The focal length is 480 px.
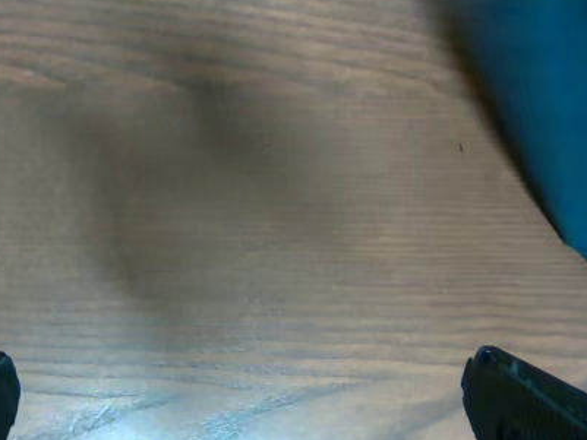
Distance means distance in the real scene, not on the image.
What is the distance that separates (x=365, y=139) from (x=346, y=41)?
0.071m

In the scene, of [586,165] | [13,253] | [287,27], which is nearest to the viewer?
[13,253]

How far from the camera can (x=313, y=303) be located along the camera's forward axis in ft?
0.946

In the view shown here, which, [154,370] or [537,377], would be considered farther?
[154,370]

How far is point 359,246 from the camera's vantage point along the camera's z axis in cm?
30.2

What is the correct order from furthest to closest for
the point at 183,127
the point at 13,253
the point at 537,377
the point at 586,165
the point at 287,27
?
the point at 586,165 > the point at 287,27 > the point at 183,127 > the point at 13,253 > the point at 537,377

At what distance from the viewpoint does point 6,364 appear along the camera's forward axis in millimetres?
88

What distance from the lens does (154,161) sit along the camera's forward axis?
0.920 feet

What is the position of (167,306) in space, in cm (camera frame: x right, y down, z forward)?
(-7.2, 4.9, 26.7)

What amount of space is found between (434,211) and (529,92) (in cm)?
12.0

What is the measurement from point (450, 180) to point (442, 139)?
0.029m

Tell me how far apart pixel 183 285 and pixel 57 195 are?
0.091m

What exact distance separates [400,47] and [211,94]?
0.138m

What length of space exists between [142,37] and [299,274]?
180 millimetres

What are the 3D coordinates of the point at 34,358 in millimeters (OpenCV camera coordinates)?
(-140, 76, 245)

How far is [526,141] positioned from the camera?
346 millimetres

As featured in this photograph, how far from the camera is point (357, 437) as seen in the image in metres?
0.280

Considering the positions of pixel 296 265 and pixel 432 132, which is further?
pixel 432 132

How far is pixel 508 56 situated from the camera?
1.170 feet

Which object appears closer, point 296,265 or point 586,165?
point 296,265

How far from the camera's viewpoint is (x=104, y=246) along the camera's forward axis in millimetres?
265

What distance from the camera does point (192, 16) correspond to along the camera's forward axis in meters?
0.304

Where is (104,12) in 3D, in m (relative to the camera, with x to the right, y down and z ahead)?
(-0.121, -0.134, 0.290)
